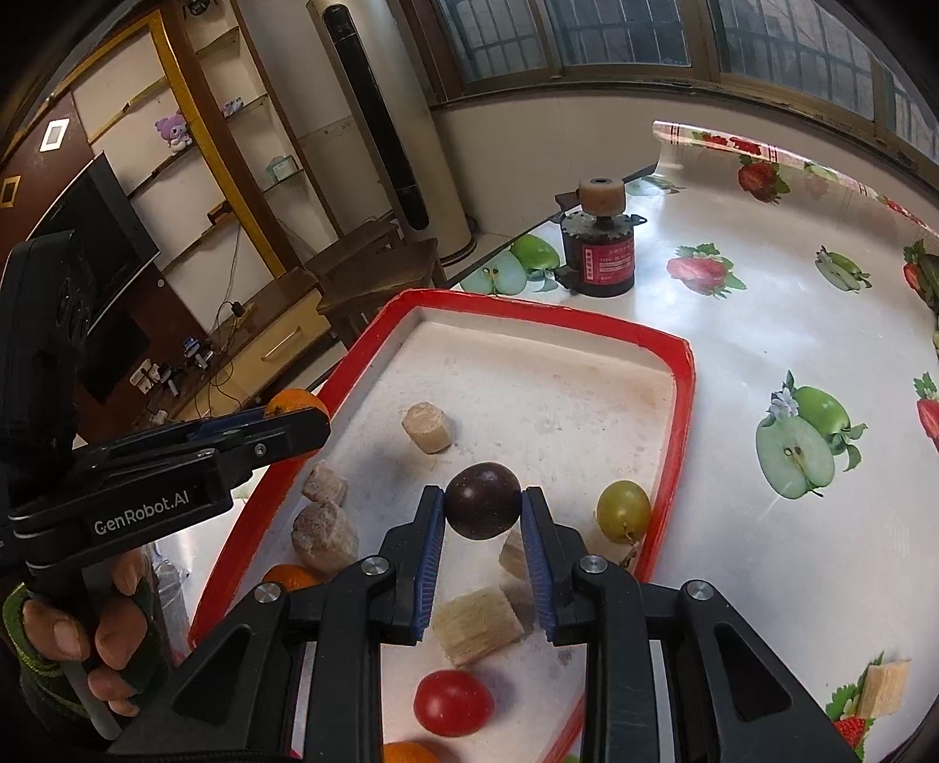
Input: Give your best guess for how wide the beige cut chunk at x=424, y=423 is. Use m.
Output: Roughly 0.021 m.
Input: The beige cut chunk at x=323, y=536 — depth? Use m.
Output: Depth: 0.159 m.
